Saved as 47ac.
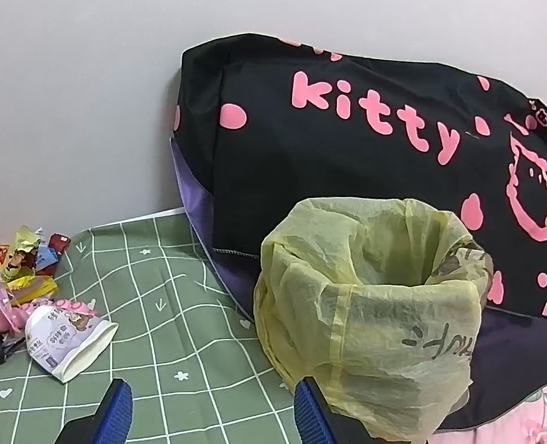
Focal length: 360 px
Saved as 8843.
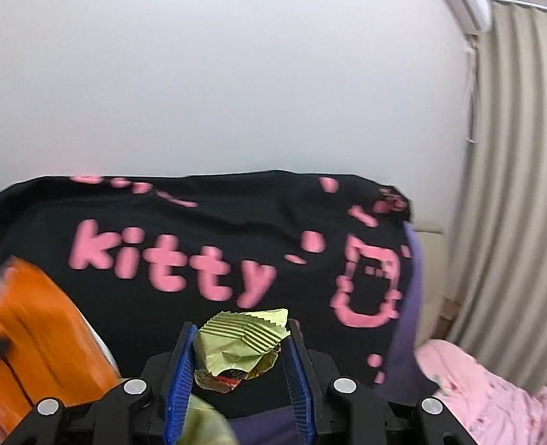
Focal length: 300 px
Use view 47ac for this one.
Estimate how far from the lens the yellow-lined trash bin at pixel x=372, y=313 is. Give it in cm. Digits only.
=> 24.7
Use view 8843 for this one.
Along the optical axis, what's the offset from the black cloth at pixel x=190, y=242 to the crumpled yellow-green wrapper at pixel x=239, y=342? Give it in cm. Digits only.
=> -28.0
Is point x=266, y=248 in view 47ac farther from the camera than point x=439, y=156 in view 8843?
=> No
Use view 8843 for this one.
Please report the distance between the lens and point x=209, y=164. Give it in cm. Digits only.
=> 49.1
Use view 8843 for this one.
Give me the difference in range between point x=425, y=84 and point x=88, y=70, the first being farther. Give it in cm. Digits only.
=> 60.0
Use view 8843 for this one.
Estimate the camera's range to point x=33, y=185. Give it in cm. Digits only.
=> 27.9
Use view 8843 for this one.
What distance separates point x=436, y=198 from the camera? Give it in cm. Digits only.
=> 121.6
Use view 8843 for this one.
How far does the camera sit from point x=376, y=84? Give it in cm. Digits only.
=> 72.5
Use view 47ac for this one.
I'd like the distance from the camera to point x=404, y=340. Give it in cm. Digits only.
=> 24.3
